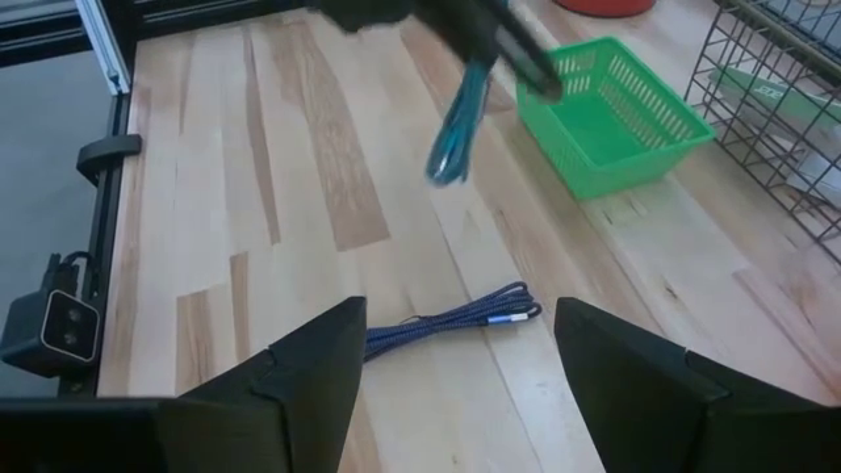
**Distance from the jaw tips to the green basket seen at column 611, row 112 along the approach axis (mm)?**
Roughly 352 mm.

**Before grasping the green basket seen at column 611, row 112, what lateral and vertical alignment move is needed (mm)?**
Right 182 mm, up 25 mm.

